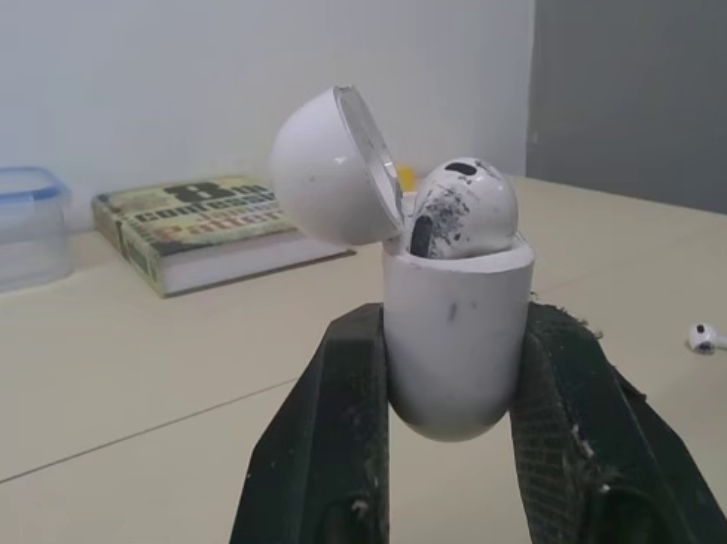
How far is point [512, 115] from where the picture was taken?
88.1 cm.
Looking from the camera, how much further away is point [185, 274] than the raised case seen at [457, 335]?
Estimated 36.0 cm.
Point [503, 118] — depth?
Point [503, 118] sits about 87.4 cm away.
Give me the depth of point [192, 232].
Roughly 47.0 cm.
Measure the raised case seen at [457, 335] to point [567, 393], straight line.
I get 1.5 cm.
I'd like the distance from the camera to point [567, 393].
Around 6.6 cm.
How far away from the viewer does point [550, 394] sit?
Depth: 6.8 cm.
